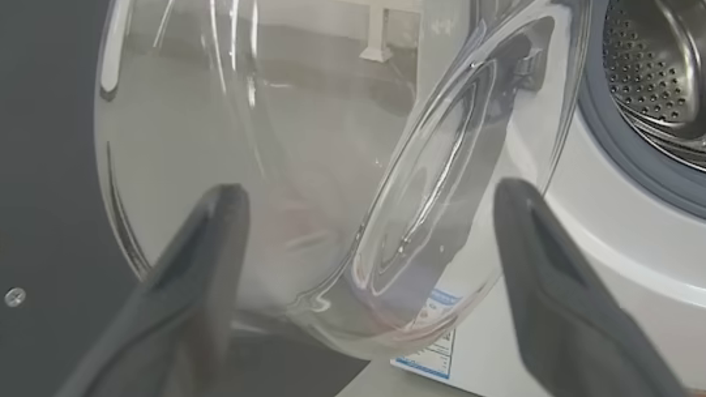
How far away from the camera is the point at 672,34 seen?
2.771ft

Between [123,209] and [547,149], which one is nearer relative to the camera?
[123,209]

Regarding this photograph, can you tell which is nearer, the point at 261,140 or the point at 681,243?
the point at 261,140

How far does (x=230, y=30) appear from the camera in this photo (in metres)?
0.26

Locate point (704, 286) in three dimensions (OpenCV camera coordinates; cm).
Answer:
(33.8, 8.5, 60.3)

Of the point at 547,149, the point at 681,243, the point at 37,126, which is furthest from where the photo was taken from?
the point at 681,243

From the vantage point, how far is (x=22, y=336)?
0.25m

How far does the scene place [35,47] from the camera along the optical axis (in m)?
0.22

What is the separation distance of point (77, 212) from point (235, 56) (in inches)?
3.46

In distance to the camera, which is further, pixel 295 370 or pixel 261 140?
pixel 295 370

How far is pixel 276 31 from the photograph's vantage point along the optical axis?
0.27 meters

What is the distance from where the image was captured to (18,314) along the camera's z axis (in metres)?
0.25

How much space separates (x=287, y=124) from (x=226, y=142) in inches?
1.13

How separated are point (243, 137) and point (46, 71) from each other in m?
0.08

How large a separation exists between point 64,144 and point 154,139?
0.114 feet

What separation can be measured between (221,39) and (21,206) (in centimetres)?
9.8

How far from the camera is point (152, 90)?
0.827 ft

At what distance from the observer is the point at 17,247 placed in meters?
0.24

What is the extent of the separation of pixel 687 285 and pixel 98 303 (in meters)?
0.55

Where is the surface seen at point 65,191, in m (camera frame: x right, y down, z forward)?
(-0.108, -0.003, 0.245)

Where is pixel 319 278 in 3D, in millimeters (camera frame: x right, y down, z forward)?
(-14, 35, 282)

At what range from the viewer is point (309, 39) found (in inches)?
11.09

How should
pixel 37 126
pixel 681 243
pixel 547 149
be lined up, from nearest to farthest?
1. pixel 37 126
2. pixel 547 149
3. pixel 681 243
